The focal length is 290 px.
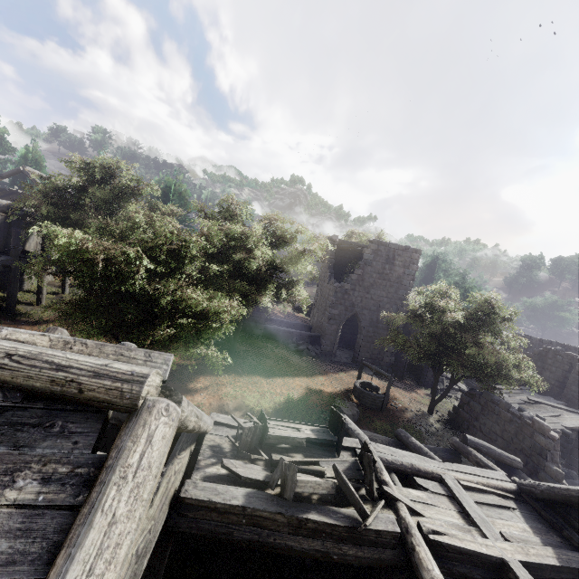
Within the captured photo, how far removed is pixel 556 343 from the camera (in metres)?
29.4

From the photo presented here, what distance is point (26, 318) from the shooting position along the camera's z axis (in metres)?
16.6

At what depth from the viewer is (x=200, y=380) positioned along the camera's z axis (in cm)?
1374

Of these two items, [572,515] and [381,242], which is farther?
[381,242]

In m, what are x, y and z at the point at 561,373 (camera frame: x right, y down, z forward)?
(19.16, 5.90, 20.41)

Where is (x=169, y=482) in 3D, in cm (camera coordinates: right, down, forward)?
(-226, 364, 546)

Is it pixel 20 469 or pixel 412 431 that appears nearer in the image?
pixel 20 469

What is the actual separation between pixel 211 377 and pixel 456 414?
13.7 meters

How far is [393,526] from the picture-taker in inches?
226

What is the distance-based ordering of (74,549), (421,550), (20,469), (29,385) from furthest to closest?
1. (421,550)
2. (29,385)
3. (20,469)
4. (74,549)

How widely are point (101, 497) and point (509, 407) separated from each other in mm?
16638

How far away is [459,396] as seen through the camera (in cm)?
2436

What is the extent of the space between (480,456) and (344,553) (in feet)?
22.6

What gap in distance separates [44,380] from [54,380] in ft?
0.30

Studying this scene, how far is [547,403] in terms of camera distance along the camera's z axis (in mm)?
17141

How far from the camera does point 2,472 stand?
2.28 m

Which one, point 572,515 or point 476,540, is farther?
point 572,515

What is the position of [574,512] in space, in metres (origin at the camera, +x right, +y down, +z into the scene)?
(6.90, 5.41, 7.02)

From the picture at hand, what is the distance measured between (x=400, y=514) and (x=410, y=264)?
1871 centimetres

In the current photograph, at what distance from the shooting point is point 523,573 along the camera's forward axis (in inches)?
217

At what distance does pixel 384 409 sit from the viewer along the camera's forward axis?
1565 cm

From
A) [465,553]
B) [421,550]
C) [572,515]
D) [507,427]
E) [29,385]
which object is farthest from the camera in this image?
[507,427]

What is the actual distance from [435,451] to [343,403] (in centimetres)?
476
